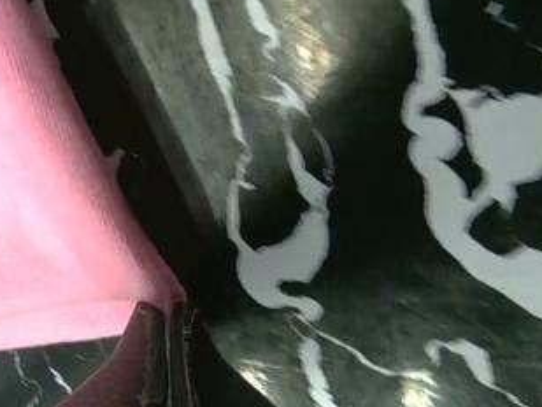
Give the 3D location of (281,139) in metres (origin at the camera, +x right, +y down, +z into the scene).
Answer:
(0.001, -0.011, 0.120)

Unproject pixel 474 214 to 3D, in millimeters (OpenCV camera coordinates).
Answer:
(32, 2, 115)

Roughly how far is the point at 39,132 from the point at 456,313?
0.08 m

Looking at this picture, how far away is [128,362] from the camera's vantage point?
0.346 ft

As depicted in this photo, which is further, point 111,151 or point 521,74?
point 111,151

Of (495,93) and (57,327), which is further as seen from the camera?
(57,327)

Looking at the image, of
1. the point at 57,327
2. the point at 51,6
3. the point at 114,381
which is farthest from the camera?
the point at 57,327

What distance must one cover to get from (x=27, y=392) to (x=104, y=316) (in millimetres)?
62

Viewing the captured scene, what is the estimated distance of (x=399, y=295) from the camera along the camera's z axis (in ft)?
0.42

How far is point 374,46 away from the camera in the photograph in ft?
0.35

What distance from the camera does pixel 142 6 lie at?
0.12 meters

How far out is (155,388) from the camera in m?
0.10

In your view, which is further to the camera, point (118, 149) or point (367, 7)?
point (118, 149)

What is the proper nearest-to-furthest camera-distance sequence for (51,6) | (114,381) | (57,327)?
(114,381) → (51,6) → (57,327)

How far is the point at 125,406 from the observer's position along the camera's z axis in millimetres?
88

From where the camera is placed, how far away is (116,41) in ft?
0.40

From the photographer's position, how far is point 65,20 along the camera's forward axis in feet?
0.41

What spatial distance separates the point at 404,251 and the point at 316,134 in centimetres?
2.6

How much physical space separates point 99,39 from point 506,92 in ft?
0.23

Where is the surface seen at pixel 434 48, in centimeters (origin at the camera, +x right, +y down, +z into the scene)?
(2.3, -2.2, 10.5)

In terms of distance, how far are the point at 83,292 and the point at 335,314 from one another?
5.3 centimetres

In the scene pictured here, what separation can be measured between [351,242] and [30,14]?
0.07 m

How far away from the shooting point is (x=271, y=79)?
11.6 centimetres
